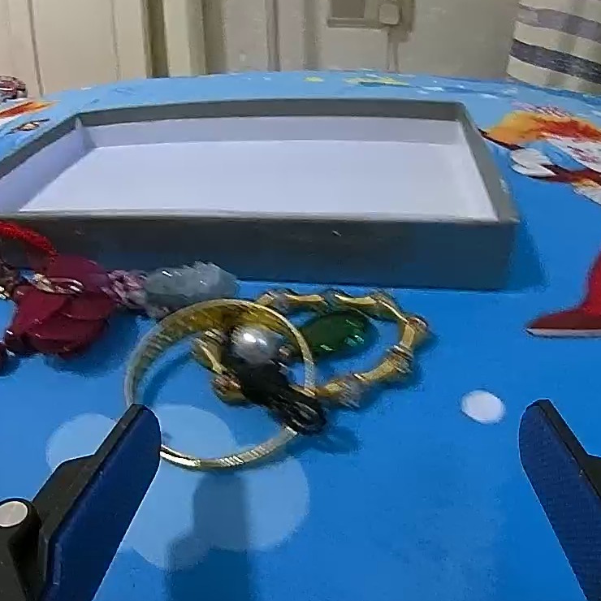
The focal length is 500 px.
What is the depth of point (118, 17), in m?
0.909
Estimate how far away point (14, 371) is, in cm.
16.0
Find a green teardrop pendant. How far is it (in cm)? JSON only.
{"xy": [335, 334], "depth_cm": 17.3}
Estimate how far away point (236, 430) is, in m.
0.145
